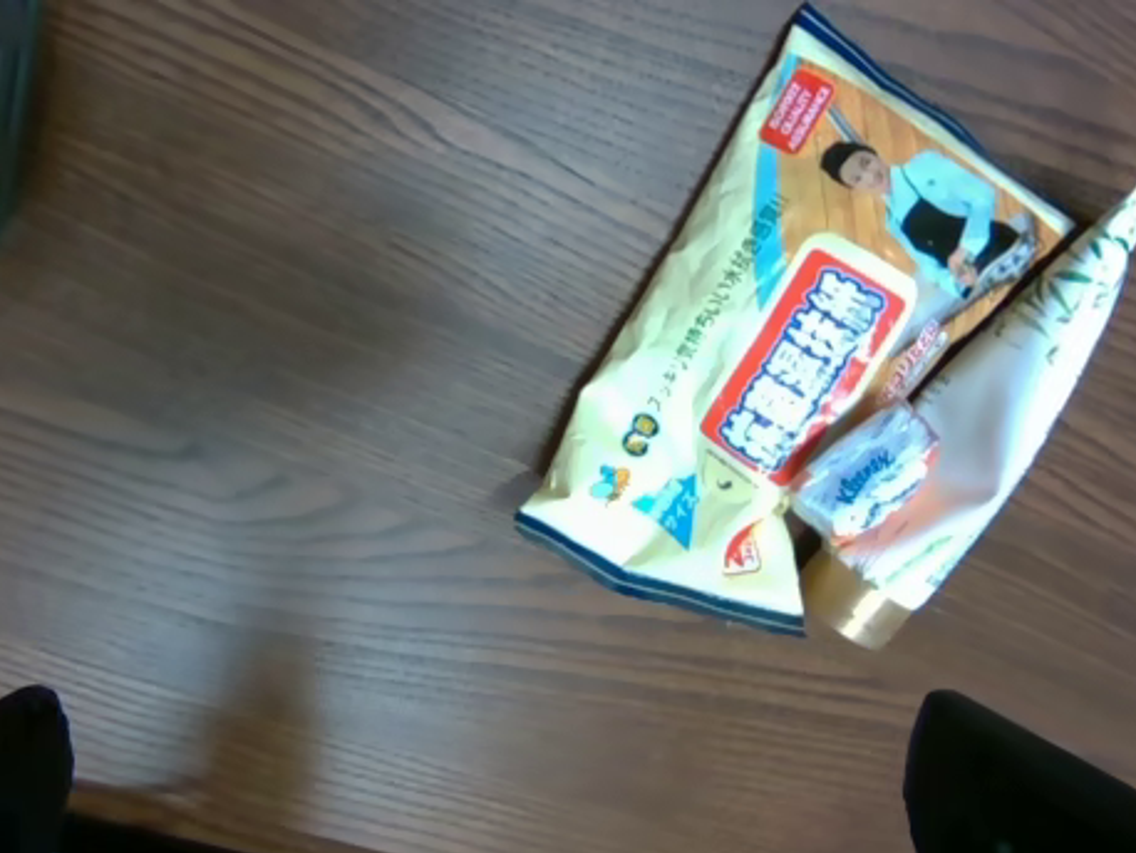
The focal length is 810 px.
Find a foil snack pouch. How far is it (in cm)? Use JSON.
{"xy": [861, 239], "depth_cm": 32.3}
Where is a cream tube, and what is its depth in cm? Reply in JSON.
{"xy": [988, 405], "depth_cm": 33.2}
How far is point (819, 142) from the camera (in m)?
0.316
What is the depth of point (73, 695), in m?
0.369
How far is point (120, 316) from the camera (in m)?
0.316
